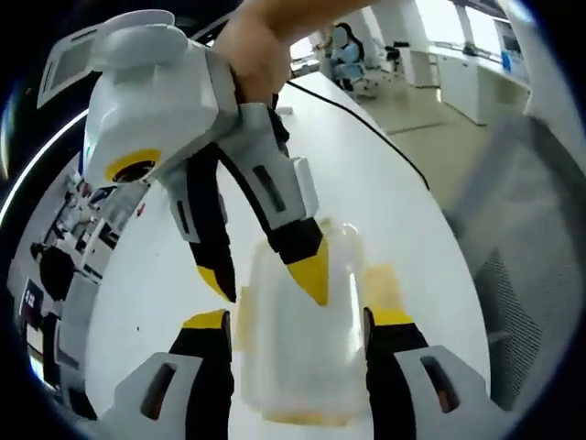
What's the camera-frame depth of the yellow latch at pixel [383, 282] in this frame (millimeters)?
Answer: 198 mm
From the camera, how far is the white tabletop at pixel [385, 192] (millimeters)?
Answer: 277 mm
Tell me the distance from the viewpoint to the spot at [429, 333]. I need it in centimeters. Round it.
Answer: 14 cm
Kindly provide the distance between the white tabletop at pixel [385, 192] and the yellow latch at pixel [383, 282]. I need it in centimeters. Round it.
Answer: 14 cm
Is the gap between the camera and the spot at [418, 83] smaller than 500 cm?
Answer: Yes
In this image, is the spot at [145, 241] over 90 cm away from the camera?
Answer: No
